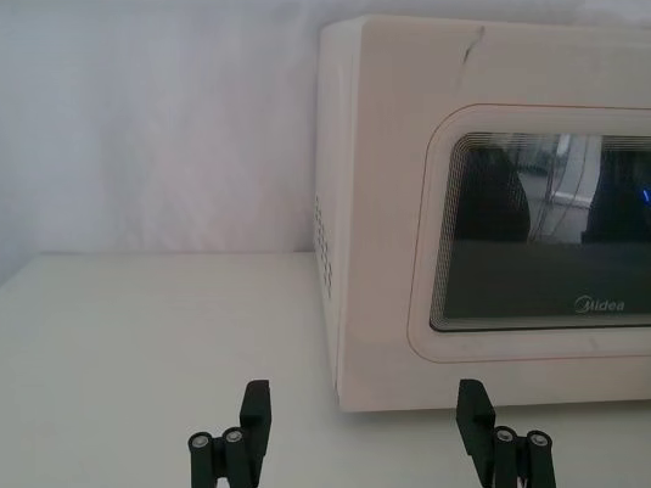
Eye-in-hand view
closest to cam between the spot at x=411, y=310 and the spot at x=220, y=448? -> I'd say the spot at x=220, y=448.
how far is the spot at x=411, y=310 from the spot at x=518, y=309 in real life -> roughly 71 mm
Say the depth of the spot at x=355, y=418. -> Estimated at 337 mm.
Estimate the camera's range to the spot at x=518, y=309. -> Estimated at 303 mm.
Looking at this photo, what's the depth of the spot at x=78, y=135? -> It's 510 mm away.
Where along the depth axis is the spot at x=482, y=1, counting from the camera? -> It's roughly 491 mm from the lens.
